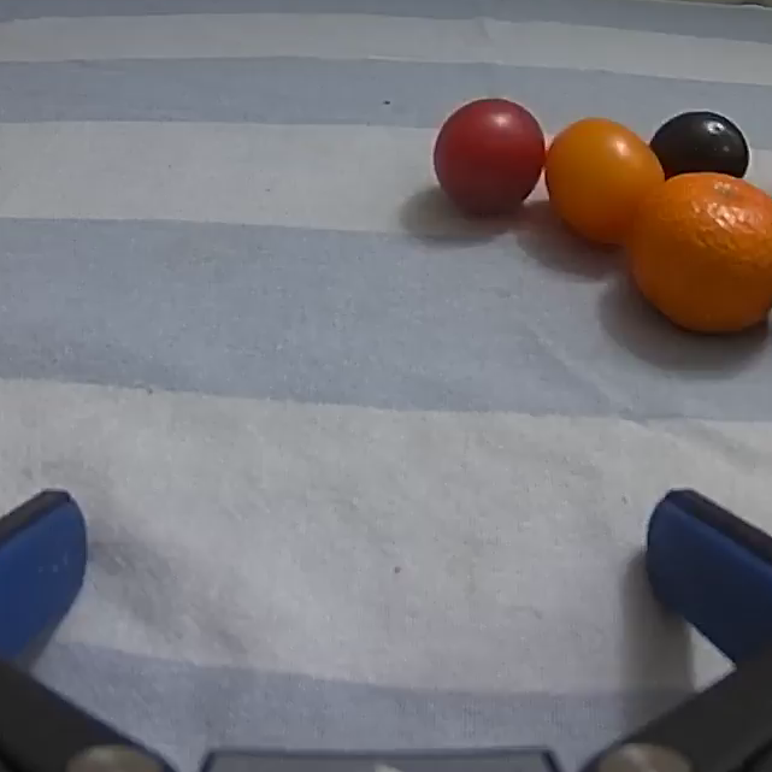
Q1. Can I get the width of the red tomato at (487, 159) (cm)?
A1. Roughly 2.8 cm

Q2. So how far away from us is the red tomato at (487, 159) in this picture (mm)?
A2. Roughly 224 mm

